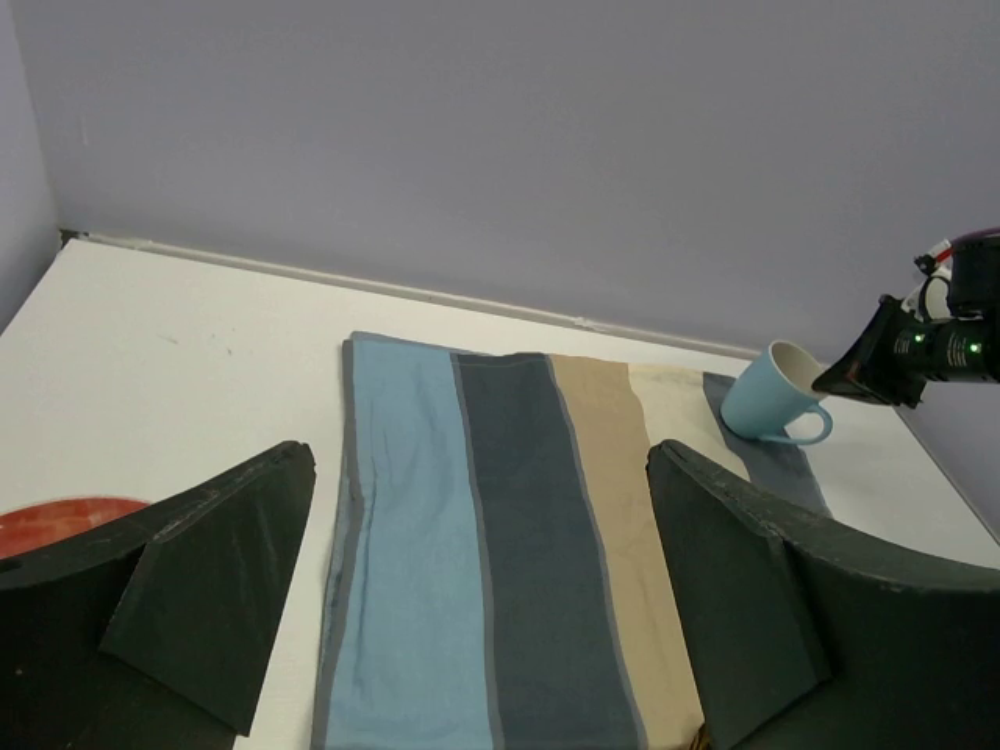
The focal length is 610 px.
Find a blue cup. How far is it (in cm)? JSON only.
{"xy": [772, 394], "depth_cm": 68.2}
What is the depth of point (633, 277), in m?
0.796
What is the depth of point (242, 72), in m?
0.578
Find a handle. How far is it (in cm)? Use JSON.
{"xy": [814, 407], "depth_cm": 67.8}
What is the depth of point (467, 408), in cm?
62.4
